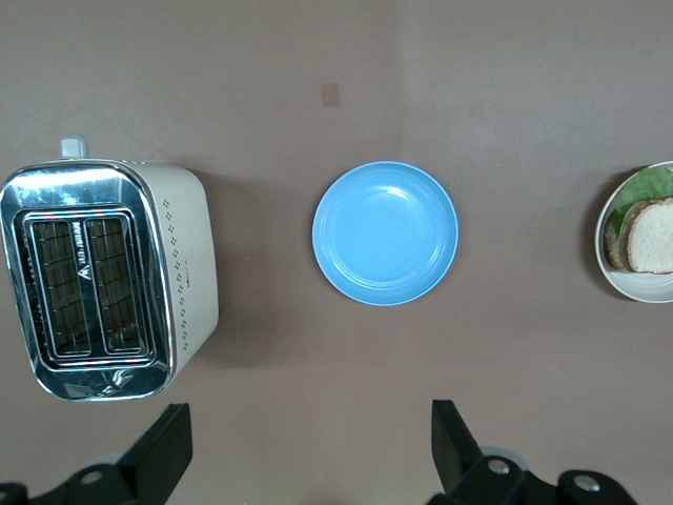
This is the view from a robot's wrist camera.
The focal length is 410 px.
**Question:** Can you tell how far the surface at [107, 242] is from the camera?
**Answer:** 41.0 centimetres

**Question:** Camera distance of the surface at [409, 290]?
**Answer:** 57.8 centimetres

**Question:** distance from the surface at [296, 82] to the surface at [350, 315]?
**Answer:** 33.1 centimetres

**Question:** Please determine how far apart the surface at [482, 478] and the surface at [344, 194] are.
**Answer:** 47.7 centimetres

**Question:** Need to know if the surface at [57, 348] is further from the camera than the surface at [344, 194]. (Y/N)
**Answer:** N

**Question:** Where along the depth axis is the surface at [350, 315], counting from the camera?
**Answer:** 60.1 centimetres

